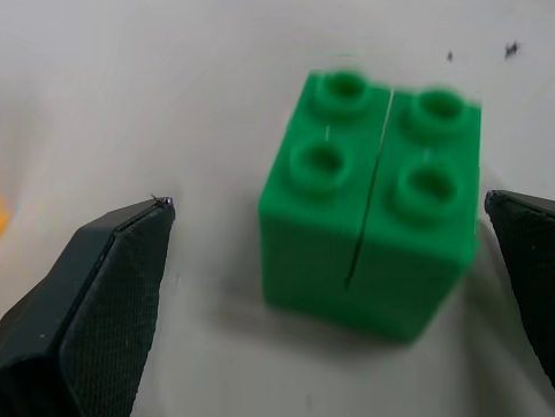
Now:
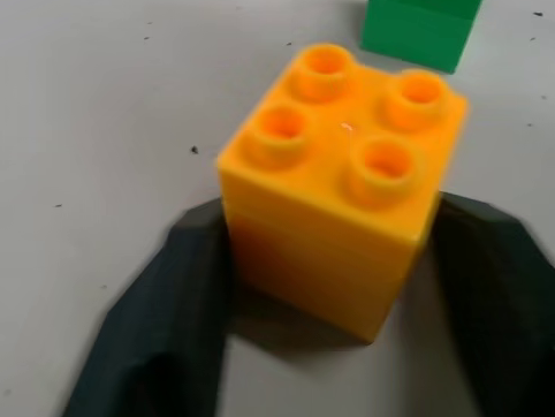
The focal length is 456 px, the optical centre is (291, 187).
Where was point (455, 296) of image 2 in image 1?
on the gripper
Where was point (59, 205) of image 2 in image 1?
hidden
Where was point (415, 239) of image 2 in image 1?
moved
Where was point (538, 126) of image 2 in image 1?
out of view
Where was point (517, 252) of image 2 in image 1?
on the gripper
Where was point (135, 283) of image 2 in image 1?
on the gripper
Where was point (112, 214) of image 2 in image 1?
hidden
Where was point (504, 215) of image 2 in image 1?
on the gripper
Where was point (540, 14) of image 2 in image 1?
out of view
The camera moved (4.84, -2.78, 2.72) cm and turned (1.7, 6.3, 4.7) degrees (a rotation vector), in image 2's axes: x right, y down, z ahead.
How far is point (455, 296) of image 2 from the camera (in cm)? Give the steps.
Match in image 1: it moves with the camera, so can't triangulate
Depth ≈ 8.8 cm
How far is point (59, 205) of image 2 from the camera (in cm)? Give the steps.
Match in image 1: hidden, so can't triangulate
Depth ≈ 10.4 cm
